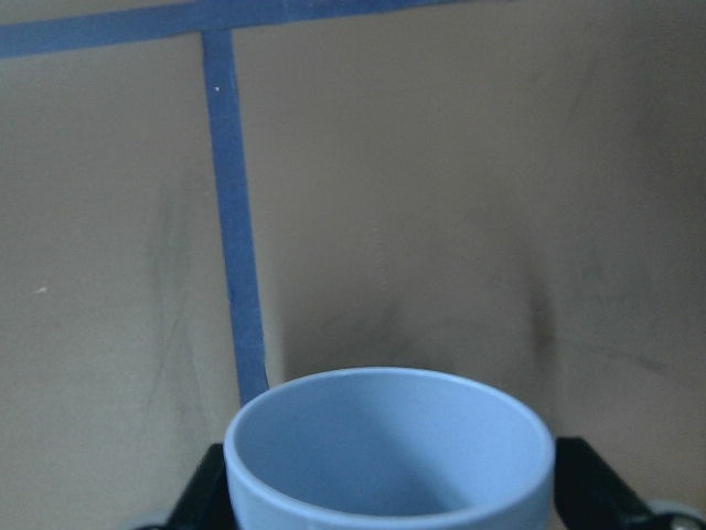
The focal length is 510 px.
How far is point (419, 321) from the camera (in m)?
0.165
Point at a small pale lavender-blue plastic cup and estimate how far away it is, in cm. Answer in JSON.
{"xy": [356, 447], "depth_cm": 15.0}
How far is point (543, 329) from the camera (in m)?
0.165
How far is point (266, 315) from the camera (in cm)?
16.6
